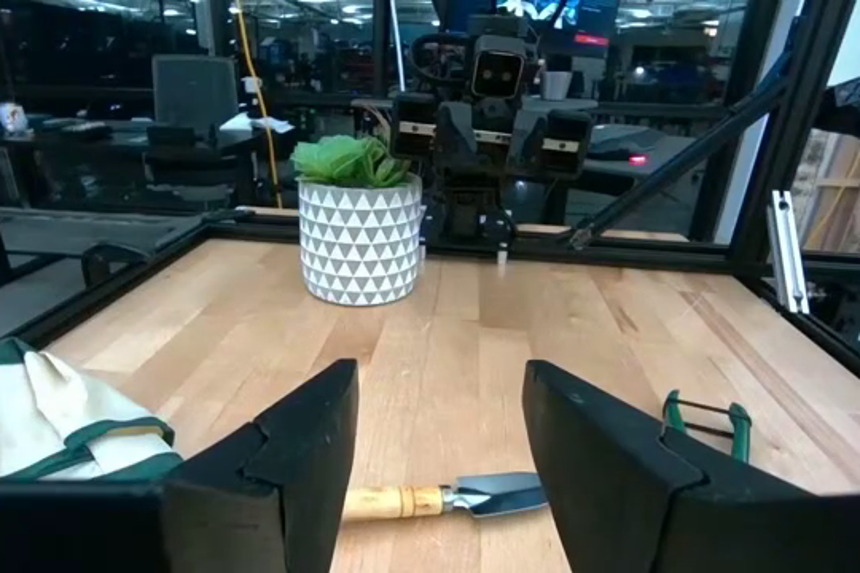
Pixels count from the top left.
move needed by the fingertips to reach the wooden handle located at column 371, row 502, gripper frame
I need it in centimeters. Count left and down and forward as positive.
(2.2, 15.5, 13.5)
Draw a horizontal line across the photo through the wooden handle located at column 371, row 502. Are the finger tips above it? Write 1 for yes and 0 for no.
1
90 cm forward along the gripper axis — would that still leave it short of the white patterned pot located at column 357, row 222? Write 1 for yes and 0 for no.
0
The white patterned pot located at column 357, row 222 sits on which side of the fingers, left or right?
left
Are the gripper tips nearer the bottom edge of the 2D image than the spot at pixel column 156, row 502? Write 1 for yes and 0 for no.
0
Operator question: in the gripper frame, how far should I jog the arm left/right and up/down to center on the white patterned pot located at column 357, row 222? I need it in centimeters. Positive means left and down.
(4.6, 5.5)
